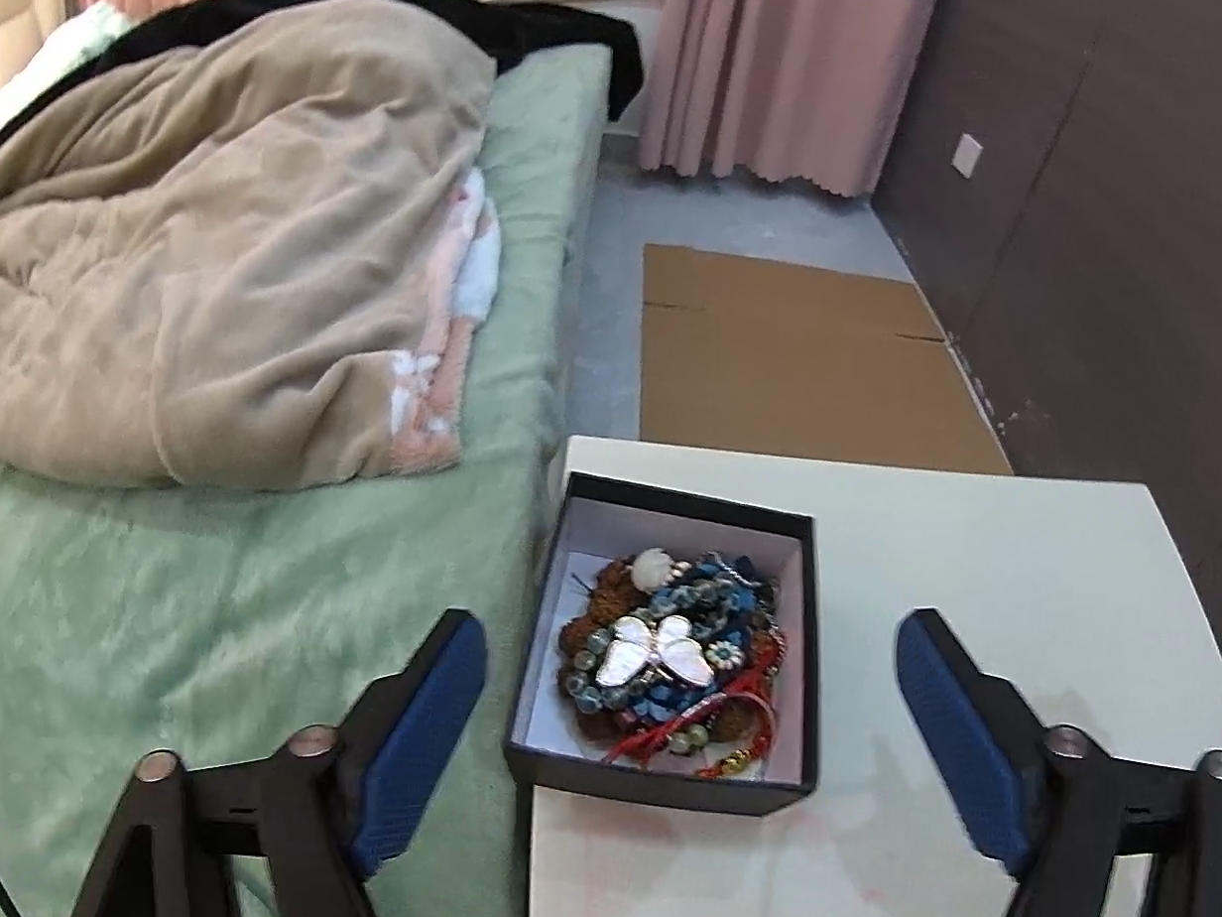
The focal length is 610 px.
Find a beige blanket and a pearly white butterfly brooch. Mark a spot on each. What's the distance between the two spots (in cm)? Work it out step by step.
Beige blanket: at (199, 277), depth ≈ 27.1 cm
Pearly white butterfly brooch: at (635, 649), depth ≈ 21.8 cm
Gap across the image ≈ 32.9 cm
Depth gap = 27.1 - 21.8 = 5.3 cm
Total distance = √(gap across the image² + depth gap²) = √(32.9² + 5.3²) = 33.3 cm
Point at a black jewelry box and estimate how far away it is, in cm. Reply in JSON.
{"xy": [608, 519], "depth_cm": 26.2}
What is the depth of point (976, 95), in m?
1.116
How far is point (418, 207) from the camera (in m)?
0.408
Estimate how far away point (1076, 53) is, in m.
0.775
